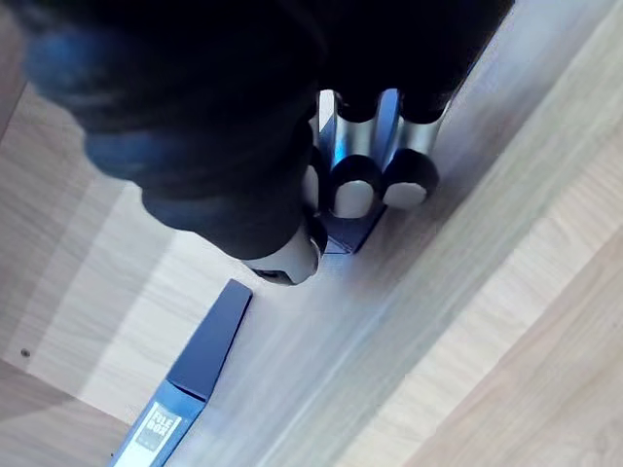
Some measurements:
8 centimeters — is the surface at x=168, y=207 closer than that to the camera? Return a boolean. true
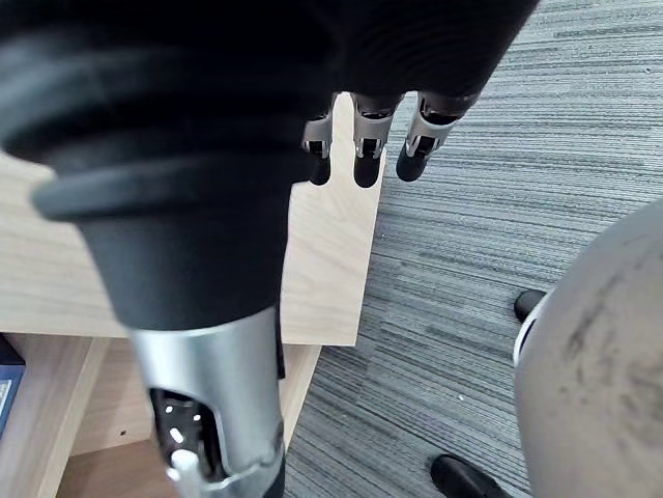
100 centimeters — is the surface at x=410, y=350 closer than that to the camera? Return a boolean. true
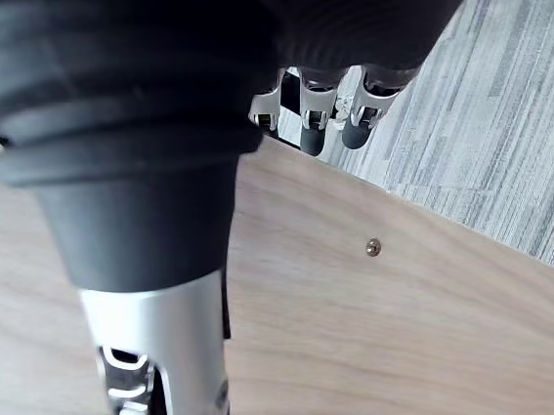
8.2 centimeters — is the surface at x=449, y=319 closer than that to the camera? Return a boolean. false
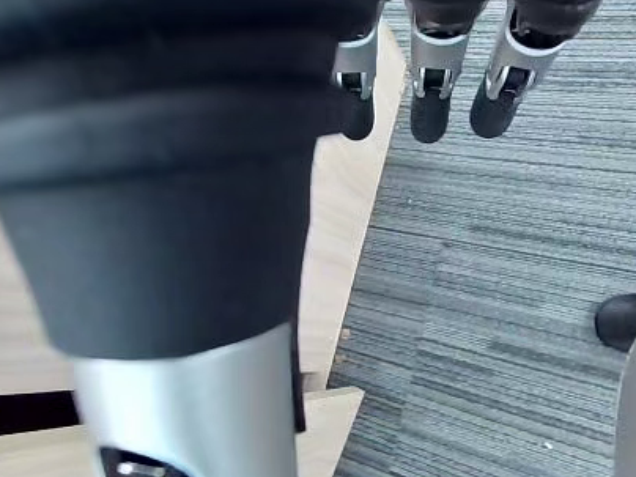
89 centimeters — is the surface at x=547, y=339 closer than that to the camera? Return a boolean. true
